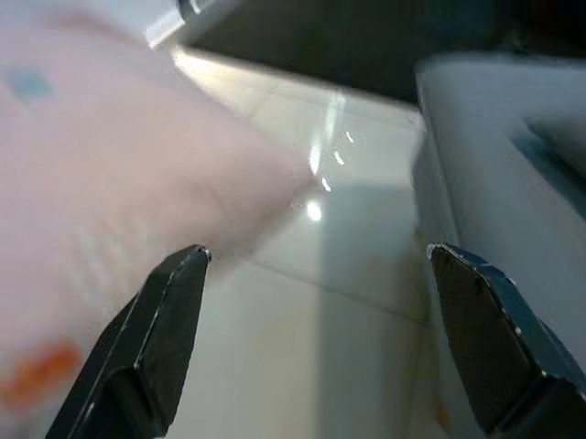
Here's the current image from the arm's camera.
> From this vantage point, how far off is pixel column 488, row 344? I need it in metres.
about 0.080m
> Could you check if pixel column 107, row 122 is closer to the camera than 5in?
nope
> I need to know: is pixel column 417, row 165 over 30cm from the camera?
yep
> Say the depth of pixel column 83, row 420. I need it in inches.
about 2.4in
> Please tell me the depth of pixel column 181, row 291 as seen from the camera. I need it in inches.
about 3.5in
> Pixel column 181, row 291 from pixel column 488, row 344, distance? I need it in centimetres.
about 7.1cm
